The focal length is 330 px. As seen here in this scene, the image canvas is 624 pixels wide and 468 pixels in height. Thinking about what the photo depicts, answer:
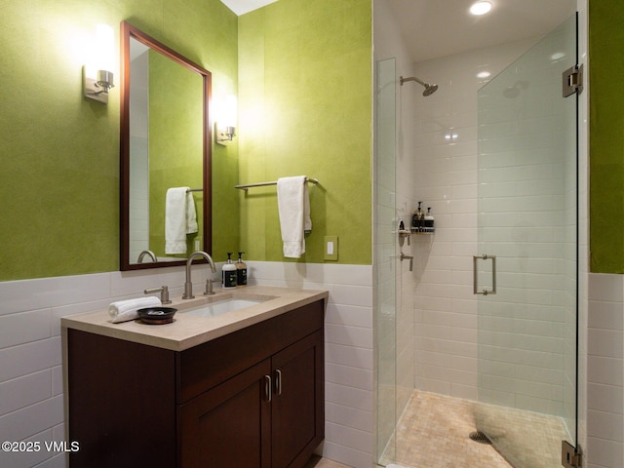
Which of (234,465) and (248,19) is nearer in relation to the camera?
(234,465)

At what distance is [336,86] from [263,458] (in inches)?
75.5

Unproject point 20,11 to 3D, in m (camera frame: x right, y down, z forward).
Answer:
(-1.04, -0.80, 1.17)

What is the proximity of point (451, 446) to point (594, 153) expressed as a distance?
179cm

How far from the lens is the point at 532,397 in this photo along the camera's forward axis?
1883 millimetres

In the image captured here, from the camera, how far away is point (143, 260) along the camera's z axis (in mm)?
1599

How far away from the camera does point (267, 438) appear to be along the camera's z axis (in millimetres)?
1418

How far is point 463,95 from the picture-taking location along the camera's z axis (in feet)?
8.54

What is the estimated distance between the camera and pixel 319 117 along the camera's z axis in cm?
195

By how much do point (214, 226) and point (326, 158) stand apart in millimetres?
808

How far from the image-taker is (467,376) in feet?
8.53

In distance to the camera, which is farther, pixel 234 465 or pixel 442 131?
pixel 442 131

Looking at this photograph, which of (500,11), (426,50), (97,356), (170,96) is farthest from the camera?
(426,50)

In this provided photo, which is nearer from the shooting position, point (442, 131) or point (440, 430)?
point (440, 430)

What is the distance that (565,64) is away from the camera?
158 cm

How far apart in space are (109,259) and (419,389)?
2.54 meters

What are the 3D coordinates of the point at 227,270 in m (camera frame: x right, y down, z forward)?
(-0.51, 0.22, 1.97)

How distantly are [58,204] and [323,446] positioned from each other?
1825 millimetres

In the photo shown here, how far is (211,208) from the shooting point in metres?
2.01

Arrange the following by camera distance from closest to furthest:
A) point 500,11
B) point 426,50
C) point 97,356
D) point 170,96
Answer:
point 97,356 < point 170,96 < point 500,11 < point 426,50

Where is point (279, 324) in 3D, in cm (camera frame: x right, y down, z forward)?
(-15, 41, 150)

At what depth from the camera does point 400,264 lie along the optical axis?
2.37 m

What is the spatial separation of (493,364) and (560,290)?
71cm
